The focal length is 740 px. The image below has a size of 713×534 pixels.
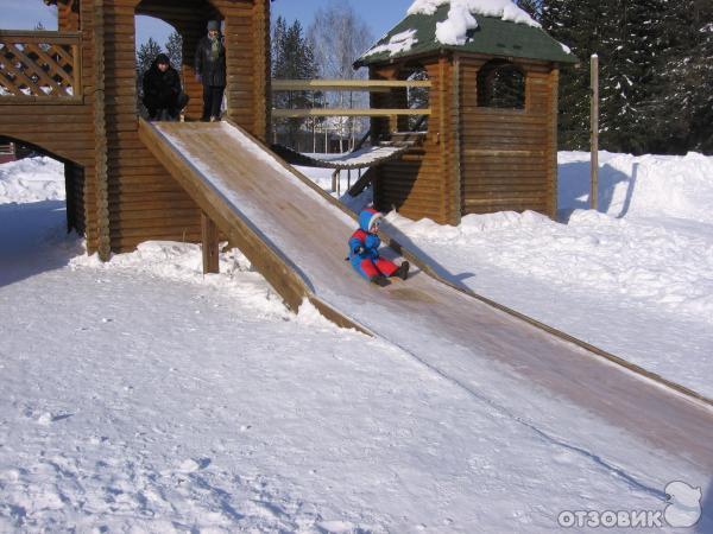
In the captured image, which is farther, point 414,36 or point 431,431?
point 414,36

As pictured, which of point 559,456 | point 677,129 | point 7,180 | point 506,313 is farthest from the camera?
point 677,129

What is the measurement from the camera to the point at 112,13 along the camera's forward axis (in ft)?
37.0

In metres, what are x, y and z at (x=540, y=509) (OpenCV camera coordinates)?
(1.00, 1.32, 4.05)

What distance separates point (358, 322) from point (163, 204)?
585cm

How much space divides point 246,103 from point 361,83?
2.55 m

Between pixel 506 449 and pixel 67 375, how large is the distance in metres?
3.57

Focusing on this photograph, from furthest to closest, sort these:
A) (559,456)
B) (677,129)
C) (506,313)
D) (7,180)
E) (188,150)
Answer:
(677,129), (7,180), (188,150), (506,313), (559,456)

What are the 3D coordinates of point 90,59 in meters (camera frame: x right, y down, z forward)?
(-3.99, -3.12, 11.16)

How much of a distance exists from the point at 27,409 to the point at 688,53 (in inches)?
1380

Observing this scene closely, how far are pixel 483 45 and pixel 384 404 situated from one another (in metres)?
11.0

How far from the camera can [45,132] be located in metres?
11.0

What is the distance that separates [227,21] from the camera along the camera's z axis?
39.9 feet

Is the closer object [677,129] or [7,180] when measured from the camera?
[7,180]

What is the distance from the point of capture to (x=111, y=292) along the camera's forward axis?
925 cm

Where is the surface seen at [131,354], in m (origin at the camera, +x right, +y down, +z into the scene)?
(-2.03, 0.79, 6.68)

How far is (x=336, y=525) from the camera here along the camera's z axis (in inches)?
149

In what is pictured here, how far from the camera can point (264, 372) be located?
6.14 metres

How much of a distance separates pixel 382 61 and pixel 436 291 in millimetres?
8611

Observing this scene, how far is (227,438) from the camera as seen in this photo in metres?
4.81

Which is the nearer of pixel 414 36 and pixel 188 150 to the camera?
pixel 188 150

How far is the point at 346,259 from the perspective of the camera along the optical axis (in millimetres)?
9125

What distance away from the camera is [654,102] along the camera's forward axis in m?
33.9
